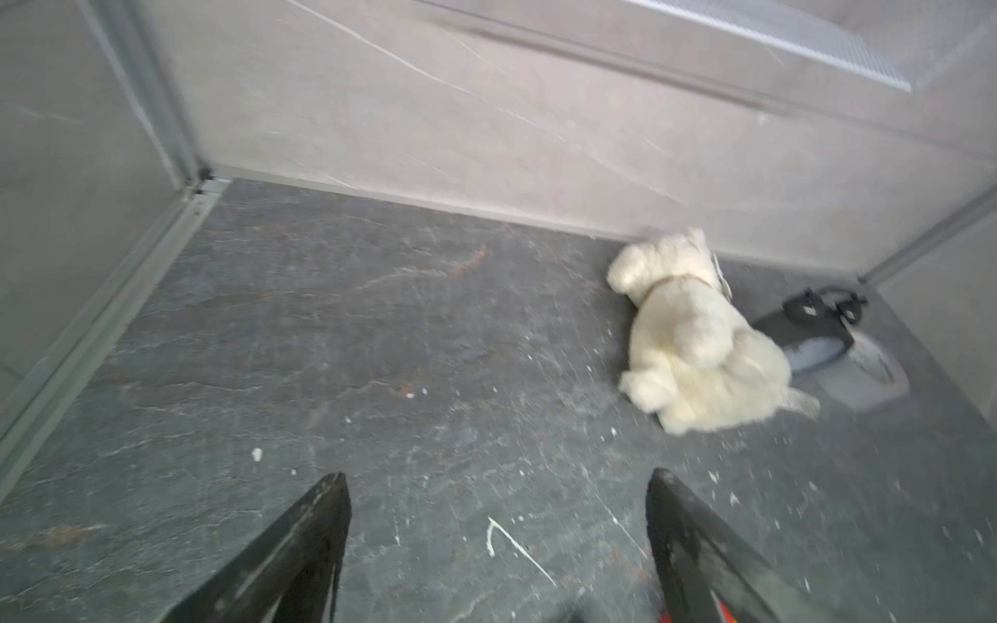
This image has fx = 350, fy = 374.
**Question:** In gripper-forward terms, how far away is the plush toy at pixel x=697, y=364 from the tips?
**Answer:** approx. 198 millimetres

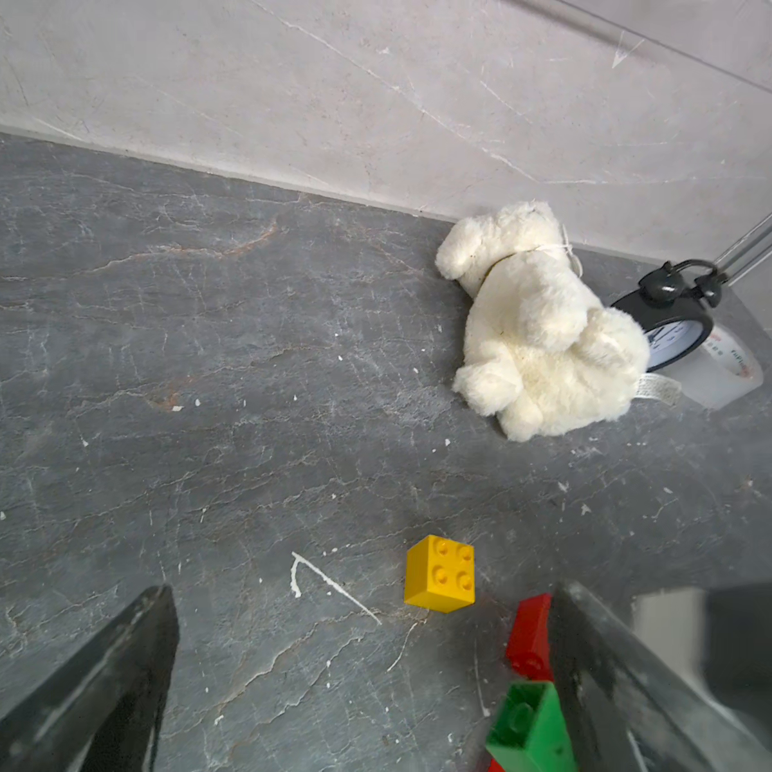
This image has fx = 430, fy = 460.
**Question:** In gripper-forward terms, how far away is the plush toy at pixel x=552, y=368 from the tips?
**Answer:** approx. 264 millimetres

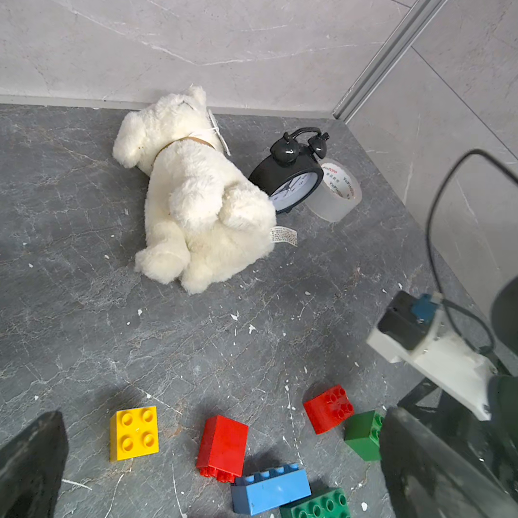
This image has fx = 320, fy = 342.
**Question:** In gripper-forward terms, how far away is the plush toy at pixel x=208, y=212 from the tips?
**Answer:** approx. 216 millimetres

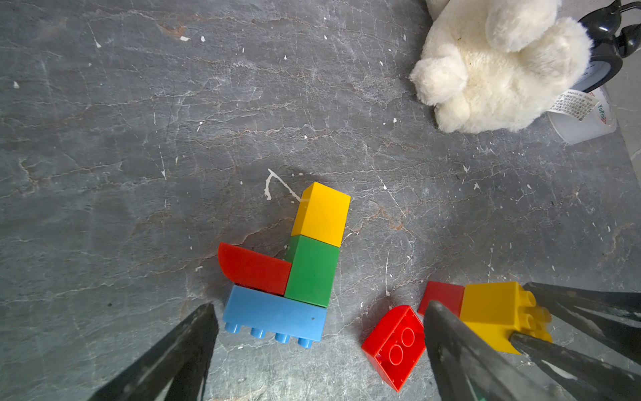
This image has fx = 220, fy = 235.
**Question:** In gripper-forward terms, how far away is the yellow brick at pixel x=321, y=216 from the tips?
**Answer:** approx. 77 millimetres

